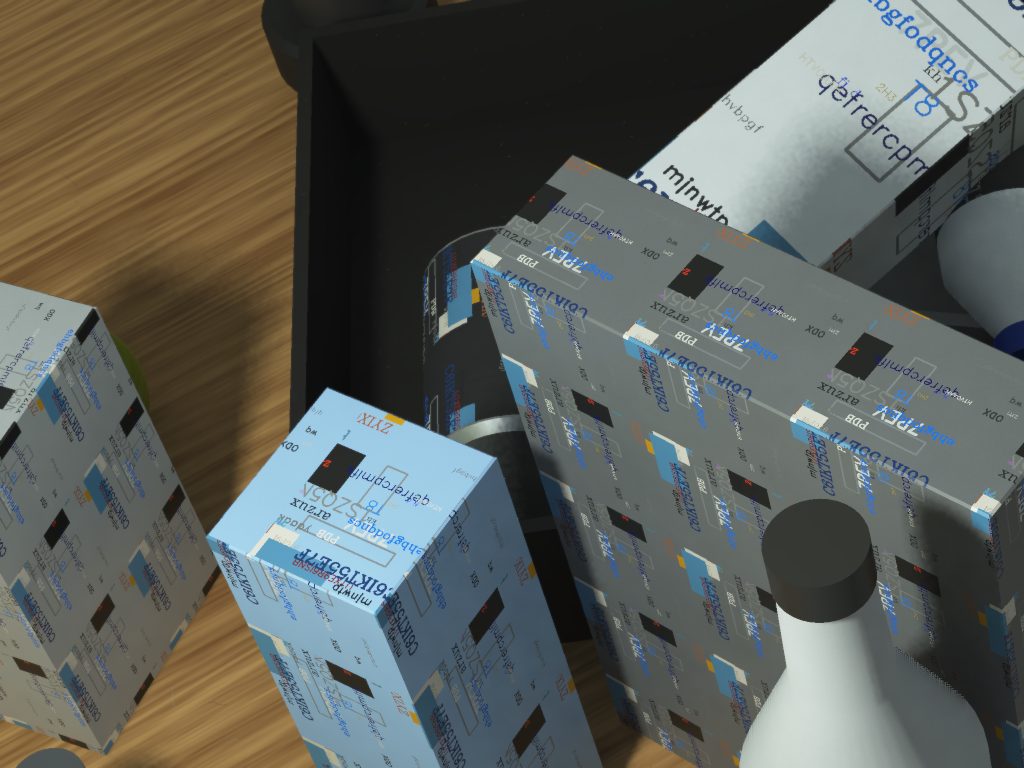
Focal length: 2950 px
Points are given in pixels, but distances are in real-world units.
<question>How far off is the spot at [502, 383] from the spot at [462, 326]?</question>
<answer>Around 3.9cm</answer>
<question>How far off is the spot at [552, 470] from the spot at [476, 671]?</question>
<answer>Around 7.4cm</answer>
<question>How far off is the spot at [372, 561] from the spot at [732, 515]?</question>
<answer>Around 11.7cm</answer>
